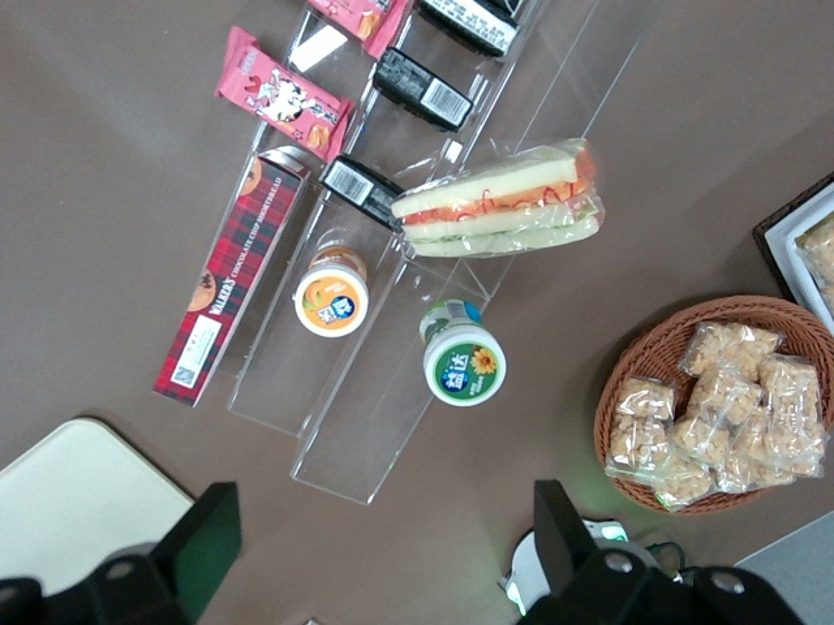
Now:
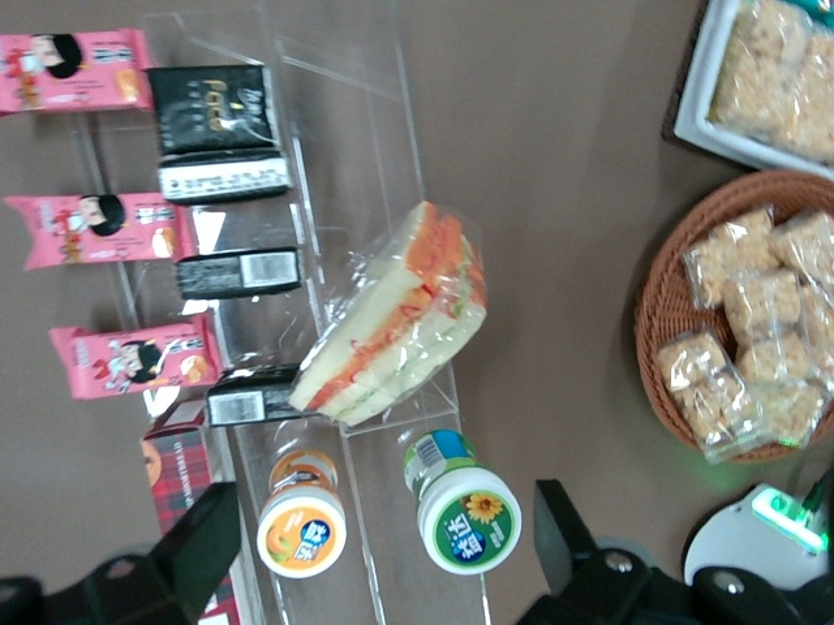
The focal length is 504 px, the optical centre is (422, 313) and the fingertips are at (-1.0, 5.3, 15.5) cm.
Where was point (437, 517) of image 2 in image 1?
[451, 345]
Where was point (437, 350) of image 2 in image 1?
[533, 236]
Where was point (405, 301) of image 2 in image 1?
[554, 186]
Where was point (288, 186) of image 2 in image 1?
[502, 55]
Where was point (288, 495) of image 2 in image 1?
[343, 268]
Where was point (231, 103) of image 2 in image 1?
out of view
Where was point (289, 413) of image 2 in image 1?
[381, 215]
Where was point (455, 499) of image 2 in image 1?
[471, 342]
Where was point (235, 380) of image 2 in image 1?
[359, 163]
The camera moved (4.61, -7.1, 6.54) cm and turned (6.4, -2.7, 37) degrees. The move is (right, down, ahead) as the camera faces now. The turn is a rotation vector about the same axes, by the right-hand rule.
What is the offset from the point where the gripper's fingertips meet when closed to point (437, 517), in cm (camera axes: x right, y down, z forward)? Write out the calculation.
Same point in image 1: (451, 345)
Lens distortion: small
With the camera's turn undone = (451, 345) rotated by (-6.4, 2.7, -37) degrees = (505, 367)
Disparity in y = 367 - 517 = -150 px
Pixels from centre = 367 - 313 = 54 px
Depth = (focal length × move down - pixels from centre × move ahead) / disparity = (504 × (-7.1) - 54 × 6.54) / (-150) = (-3578.4 - 353.16) / (-150) = -3931.56 / (-150) = 26.2 cm
Right of the camera = (x - centre x) × depth / focal length = (437 - 422) × 26.2 / 504 = 0.8 cm
Down from the camera = (y - centre y) × depth / focal length = (517 - 313) × 26.2 / 504 = 10.6 cm
From the fingertips = (right, down, depth) - fingertips = (0.8, 10.6, 26.2) - (-1.0, 5.3, 15.5) = (1.8, 5.3, 10.7) cm
Would closing now pinch that exact spot? no
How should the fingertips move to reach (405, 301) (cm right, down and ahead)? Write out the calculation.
Same point in image 1: (554, 186)
Lens distortion: small
With the camera's turn undone = (554, 186) rotated by (-6.4, 2.7, -37) degrees = (490, 180)
Disparity in y = 180 - 301 = -121 px
Pixels from centre = 180 - 313 = -133 px
Depth = (focal length × move down - pixels from centre × move ahead) / disparity = (504 × (-7.1) - (-133) × 6.54) / (-121) = (-3578.4 - (-869.82)) / (-121) = -2708.58 / (-121) = 22.4 cm
Right of the camera = (x - centre x) × depth / focal length = (405 - 422) × 22.4 / 504 = -0.8 cm
Down from the camera = (y - centre y) × depth / focal length = (301 - 313) × 22.4 / 504 = -0.5 cm
From the fingertips = (right, down, depth) - fingertips = (-0.8, -0.5, 22.4) - (-1.0, 5.3, 15.5) = (0.2, -5.8, 6.9) cm
Would closing now pinch that exact spot? no
